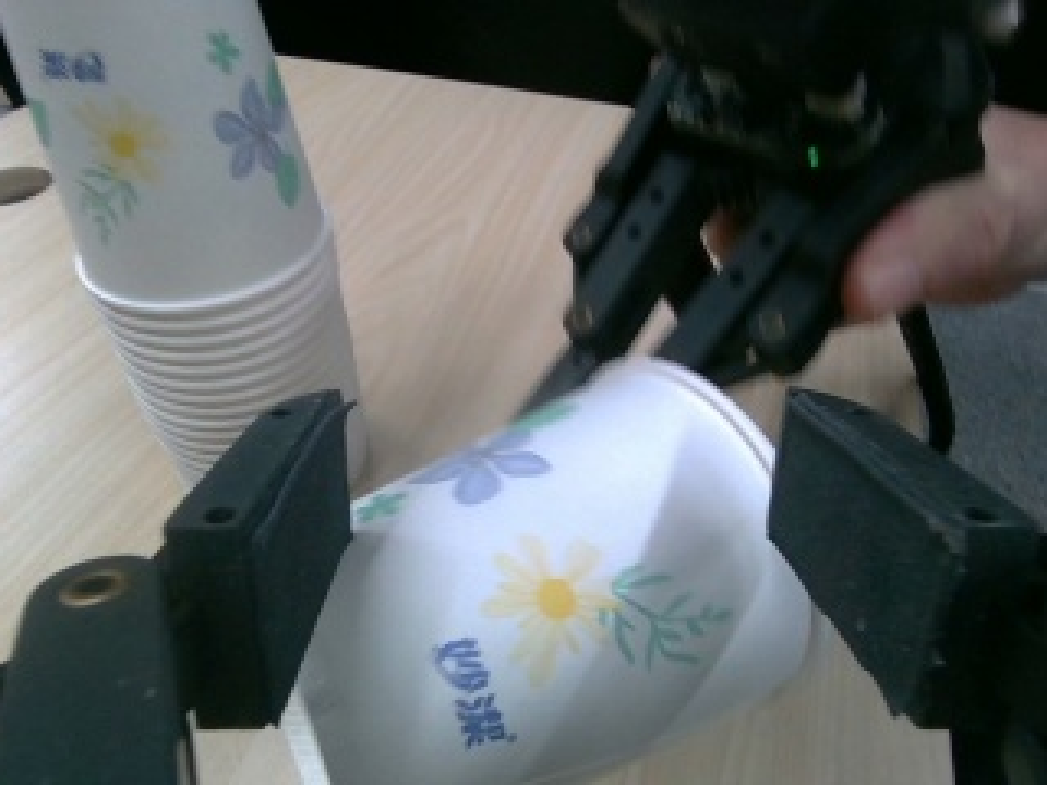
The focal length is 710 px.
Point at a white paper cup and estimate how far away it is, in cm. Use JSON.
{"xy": [570, 610], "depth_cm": 8.8}
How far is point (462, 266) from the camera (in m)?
0.373
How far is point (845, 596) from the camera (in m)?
0.078
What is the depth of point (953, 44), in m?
0.139
